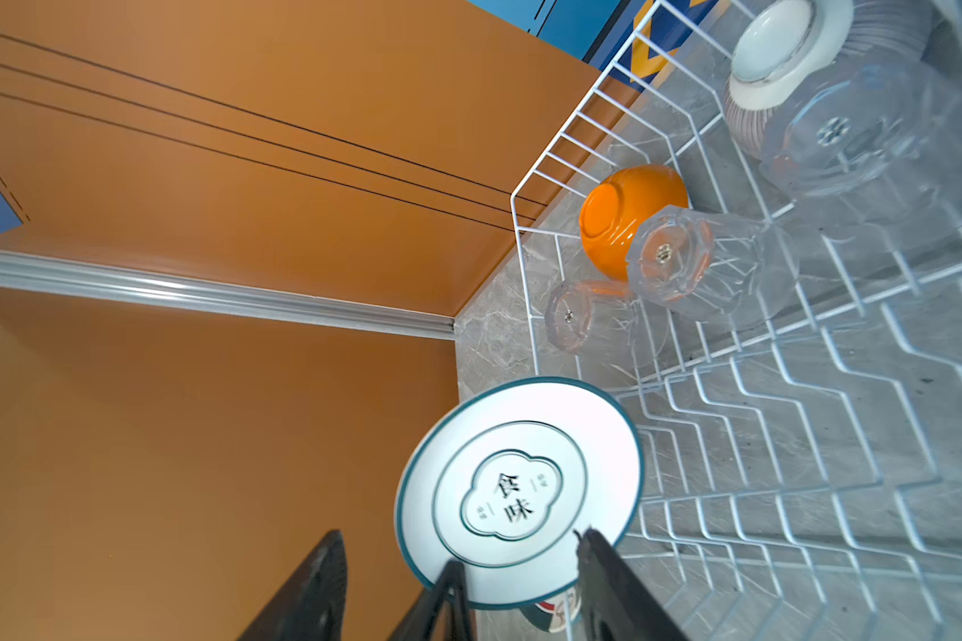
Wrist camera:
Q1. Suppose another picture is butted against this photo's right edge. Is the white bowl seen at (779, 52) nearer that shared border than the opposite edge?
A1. Yes.

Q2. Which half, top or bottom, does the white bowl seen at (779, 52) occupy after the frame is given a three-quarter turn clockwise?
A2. Top.

